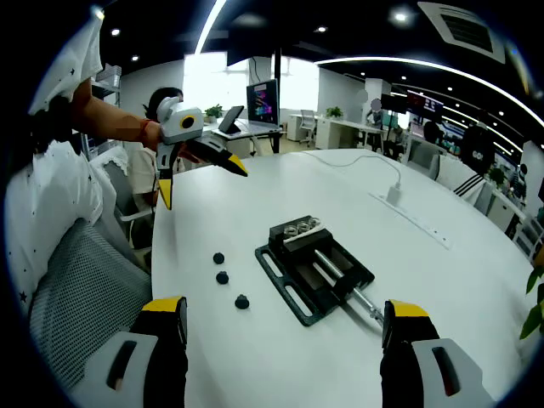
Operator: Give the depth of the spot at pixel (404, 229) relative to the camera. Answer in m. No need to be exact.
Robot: approx. 0.36 meters
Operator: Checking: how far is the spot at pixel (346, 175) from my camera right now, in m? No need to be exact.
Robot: approx. 0.61 meters
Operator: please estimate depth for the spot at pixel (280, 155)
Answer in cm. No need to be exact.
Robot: approx. 77 centimeters
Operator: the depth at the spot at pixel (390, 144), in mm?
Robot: approx. 3146 millimeters
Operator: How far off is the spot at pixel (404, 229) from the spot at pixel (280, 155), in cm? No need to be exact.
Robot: approx. 59 centimeters
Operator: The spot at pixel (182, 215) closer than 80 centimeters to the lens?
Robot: yes
